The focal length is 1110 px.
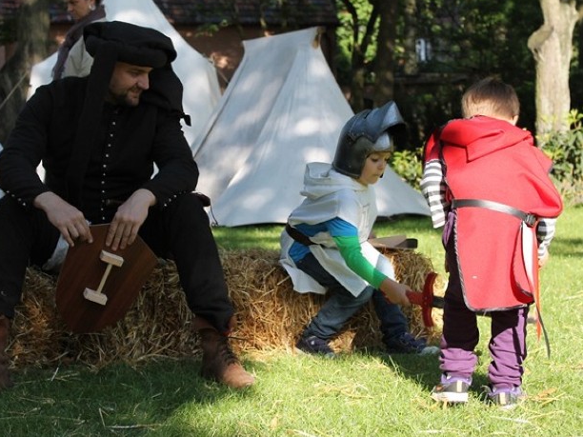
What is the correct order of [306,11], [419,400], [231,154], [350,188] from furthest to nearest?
[306,11]
[231,154]
[350,188]
[419,400]

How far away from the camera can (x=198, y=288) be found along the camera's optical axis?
15.1ft

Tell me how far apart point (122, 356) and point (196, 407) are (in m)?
0.95

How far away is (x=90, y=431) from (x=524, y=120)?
23453 millimetres

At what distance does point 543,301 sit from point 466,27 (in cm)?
2499

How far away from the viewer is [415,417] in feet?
13.3

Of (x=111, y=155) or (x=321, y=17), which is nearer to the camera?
(x=111, y=155)

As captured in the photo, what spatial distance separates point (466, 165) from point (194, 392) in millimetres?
1377

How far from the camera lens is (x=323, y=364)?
4.92m

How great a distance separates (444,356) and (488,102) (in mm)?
999

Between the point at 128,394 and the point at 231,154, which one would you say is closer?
the point at 128,394

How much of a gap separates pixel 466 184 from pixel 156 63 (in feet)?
4.64

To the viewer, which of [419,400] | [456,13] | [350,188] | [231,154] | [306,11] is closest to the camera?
[419,400]

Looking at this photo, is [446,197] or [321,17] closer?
[446,197]

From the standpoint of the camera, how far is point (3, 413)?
4.06 m

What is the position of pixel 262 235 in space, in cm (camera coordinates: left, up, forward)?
(26, -15, 1002)

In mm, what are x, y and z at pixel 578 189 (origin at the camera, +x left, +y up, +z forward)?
(-3276, 326, 12705)

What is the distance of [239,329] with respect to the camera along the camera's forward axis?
5.35 m

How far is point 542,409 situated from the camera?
4.16 m

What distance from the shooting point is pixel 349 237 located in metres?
5.00

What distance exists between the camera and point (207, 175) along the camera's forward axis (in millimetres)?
11883

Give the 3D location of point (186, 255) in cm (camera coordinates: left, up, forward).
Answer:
(44, -15, 462)

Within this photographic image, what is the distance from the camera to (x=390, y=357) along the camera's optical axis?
5091mm
